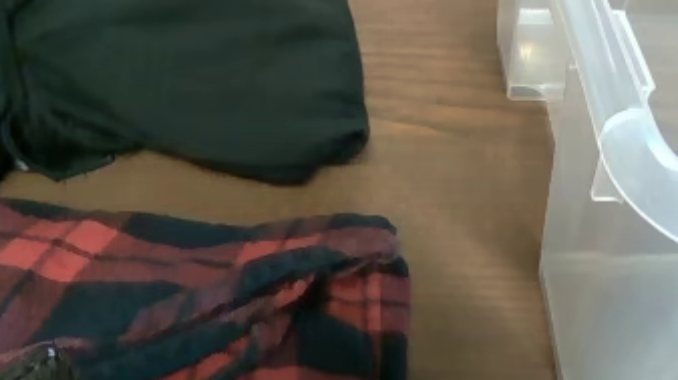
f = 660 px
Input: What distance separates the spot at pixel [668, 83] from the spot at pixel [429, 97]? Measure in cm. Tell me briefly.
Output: Around 12.3 centimeters, point to point.
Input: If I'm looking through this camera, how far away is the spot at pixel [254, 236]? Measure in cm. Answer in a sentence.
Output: It's about 24.5 centimeters away.
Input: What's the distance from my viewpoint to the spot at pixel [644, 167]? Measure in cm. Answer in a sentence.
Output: It's about 12.5 centimeters away.
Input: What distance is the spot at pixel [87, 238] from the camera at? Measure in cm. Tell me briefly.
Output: Approximately 24.1 centimeters.
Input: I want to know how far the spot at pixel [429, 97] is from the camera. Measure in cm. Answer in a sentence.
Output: The depth is 33.3 centimeters.
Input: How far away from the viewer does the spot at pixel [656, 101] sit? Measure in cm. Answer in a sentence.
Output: That's 31.4 centimeters.
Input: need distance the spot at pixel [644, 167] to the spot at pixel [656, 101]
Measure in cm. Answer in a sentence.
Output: The distance is about 21.6 centimeters.
